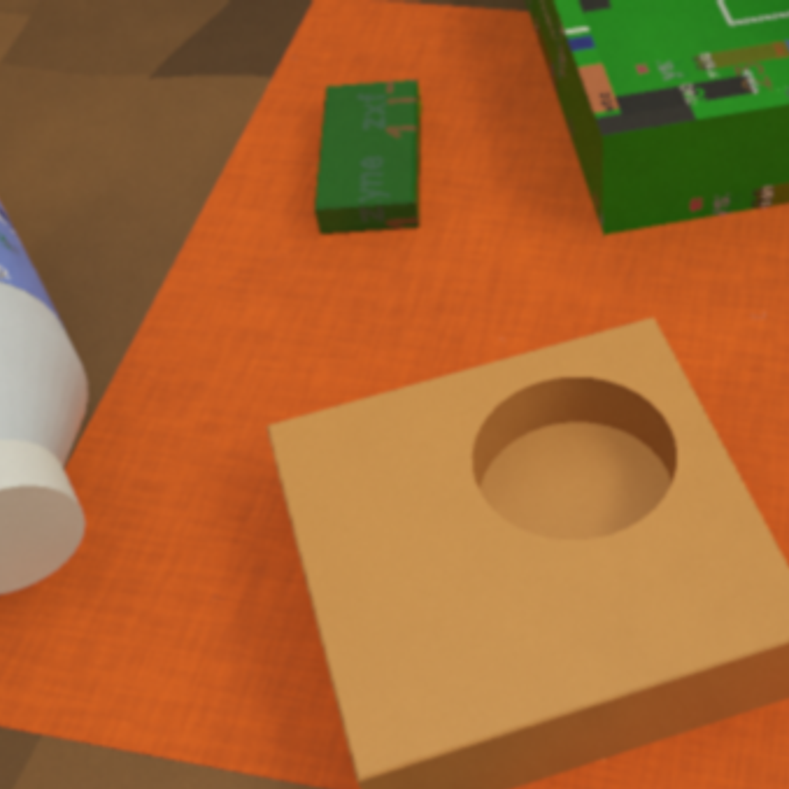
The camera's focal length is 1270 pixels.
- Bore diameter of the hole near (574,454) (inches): 1.6
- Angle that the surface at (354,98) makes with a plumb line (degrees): 90
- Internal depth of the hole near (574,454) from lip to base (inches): 0.6
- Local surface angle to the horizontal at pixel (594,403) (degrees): 90
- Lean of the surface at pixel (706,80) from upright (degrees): 90
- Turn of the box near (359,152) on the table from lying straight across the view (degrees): 88
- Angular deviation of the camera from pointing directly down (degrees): 41
